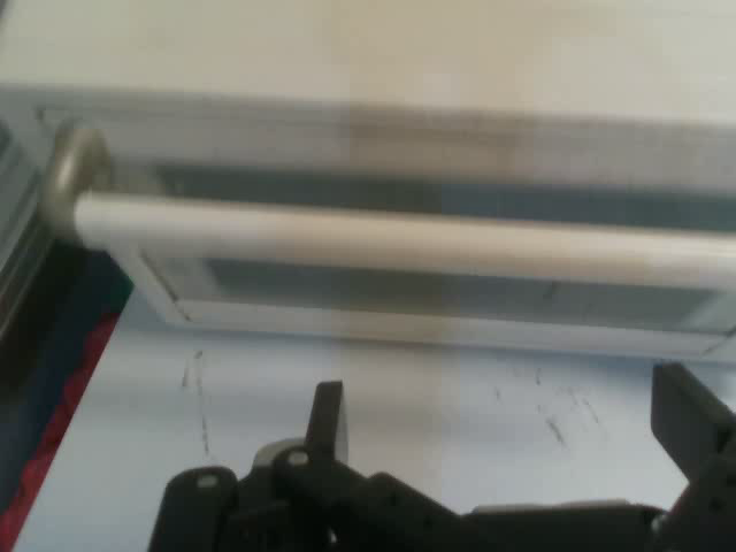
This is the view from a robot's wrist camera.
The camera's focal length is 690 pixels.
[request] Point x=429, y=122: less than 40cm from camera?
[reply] yep
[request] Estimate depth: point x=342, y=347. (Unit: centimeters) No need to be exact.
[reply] Somewhere near 56cm.
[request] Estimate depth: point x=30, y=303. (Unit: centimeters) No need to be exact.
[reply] Estimated at 56cm.
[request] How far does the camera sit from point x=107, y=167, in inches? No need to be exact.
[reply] 12in from the camera.
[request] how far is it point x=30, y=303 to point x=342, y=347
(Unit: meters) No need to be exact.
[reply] It's about 0.25m.
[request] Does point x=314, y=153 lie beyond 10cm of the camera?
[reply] yep
